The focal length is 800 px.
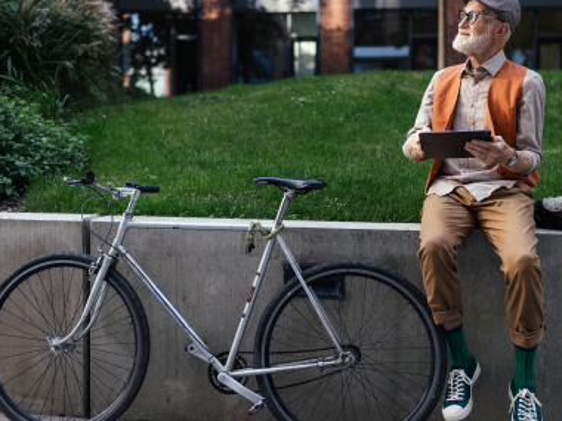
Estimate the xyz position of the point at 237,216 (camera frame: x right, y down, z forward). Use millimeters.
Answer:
(-271, 37, 5002)

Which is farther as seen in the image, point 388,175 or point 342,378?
point 388,175

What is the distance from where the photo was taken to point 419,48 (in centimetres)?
2152

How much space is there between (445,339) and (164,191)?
2.45m

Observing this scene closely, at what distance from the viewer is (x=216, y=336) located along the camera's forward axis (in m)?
4.30

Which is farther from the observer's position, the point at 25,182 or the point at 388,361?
the point at 25,182

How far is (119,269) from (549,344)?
2.28 meters

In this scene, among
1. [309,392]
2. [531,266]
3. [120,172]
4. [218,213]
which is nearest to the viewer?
[531,266]

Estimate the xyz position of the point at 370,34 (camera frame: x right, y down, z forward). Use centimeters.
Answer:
(247, -485, 2185)

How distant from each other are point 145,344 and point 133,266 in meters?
0.41

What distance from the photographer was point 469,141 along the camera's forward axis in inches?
141

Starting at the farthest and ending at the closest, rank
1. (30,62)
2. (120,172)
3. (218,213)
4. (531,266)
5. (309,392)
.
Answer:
(30,62), (120,172), (218,213), (309,392), (531,266)

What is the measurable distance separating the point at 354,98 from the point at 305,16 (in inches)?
531

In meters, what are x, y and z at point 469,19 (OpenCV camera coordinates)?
(0.94, -0.95, 3.94)

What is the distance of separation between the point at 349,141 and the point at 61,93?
10.9 feet

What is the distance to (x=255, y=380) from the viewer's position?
4132mm

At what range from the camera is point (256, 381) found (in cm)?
411

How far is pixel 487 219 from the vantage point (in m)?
3.83

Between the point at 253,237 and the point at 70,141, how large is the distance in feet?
10.4

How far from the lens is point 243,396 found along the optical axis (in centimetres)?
405

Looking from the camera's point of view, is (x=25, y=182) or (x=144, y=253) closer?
(x=144, y=253)

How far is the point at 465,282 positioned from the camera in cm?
400

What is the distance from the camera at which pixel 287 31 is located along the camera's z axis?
2235cm
